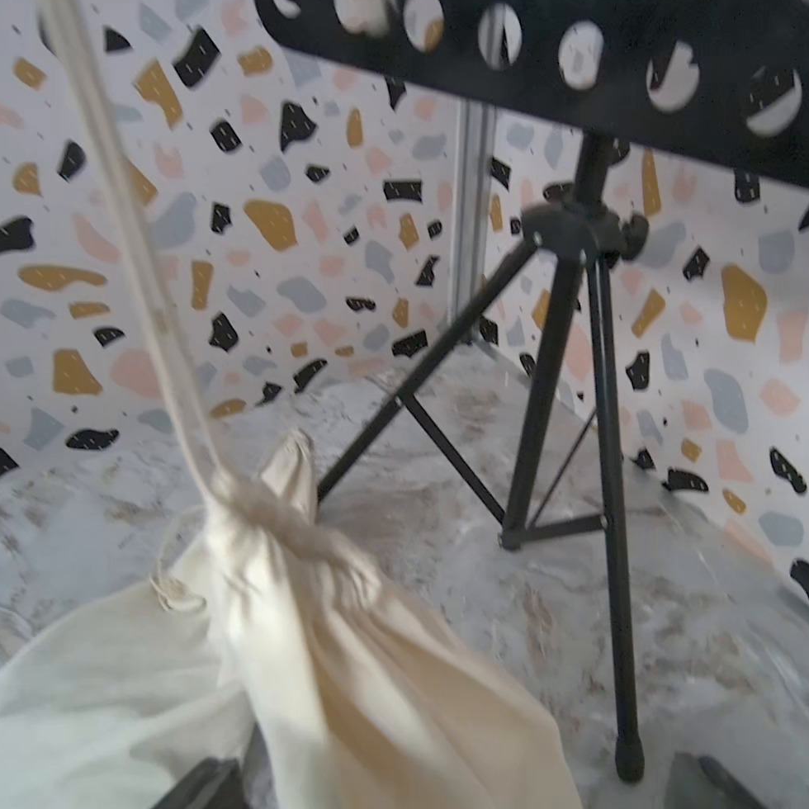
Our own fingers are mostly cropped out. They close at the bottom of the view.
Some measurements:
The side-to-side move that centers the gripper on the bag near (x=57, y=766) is 19.3 cm left.
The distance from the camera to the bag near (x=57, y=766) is 26.3 cm.
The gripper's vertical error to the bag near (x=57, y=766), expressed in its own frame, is 14.7 cm down.
